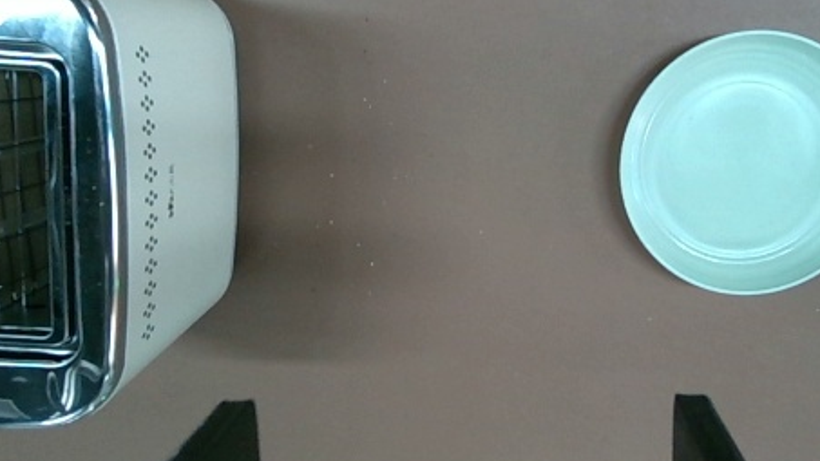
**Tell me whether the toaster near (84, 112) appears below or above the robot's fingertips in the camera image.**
above

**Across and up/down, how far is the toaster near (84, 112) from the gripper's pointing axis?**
left 0.202 m / up 0.064 m

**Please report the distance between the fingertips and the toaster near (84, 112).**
around 0.281 m

